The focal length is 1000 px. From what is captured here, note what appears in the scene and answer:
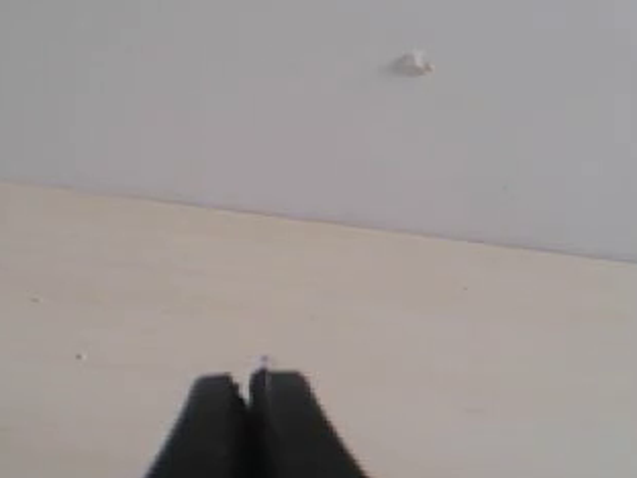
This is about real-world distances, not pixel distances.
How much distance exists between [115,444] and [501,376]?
0.739 ft

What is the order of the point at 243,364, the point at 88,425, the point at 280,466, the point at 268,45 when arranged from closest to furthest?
the point at 280,466, the point at 88,425, the point at 243,364, the point at 268,45

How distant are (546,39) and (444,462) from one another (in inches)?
11.21

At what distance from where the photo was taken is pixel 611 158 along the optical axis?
686mm

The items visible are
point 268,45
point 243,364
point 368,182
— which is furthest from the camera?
point 368,182

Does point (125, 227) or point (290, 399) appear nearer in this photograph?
point (290, 399)

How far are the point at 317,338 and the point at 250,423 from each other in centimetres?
46.7

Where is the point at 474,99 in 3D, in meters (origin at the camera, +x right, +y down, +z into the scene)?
(0.100, -0.091, 0.656)

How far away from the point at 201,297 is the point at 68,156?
152 mm

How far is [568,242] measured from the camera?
0.721 metres

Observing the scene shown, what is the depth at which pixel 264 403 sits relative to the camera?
108mm

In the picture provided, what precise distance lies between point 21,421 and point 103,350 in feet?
0.236

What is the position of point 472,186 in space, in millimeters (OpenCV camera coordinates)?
(104, -36, 693)

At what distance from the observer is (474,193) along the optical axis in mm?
695

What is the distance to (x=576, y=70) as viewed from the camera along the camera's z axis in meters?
0.650

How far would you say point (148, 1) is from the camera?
1.979ft

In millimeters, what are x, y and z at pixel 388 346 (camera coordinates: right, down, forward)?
(39, 60, 577)

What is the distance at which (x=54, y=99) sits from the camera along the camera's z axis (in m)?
0.634

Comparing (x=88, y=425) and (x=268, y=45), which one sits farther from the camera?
(x=268, y=45)

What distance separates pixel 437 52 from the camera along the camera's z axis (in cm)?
63.6

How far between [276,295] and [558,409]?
0.168 metres

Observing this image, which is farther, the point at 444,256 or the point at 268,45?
the point at 444,256

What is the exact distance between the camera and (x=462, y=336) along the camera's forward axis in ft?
1.974
